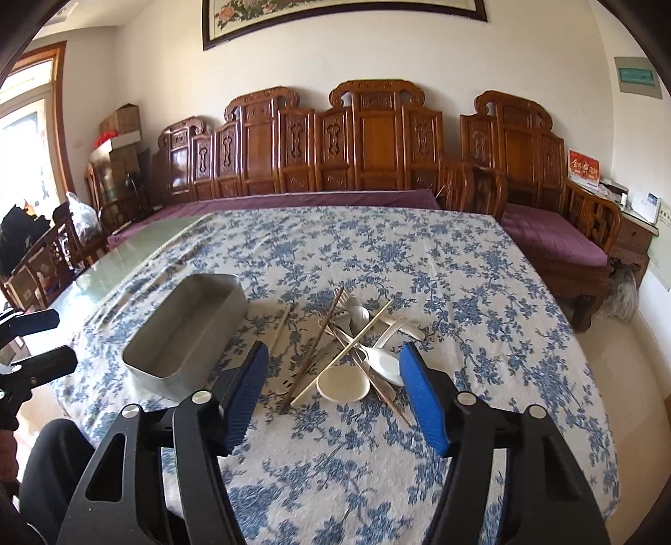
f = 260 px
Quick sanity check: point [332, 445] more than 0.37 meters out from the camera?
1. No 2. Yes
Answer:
1
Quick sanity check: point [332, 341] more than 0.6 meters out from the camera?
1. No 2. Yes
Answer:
1
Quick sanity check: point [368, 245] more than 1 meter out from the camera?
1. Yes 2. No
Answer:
2
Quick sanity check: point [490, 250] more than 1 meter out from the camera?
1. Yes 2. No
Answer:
2
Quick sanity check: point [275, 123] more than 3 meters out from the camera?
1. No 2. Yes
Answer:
1
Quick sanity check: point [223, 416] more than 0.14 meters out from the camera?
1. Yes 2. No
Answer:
2
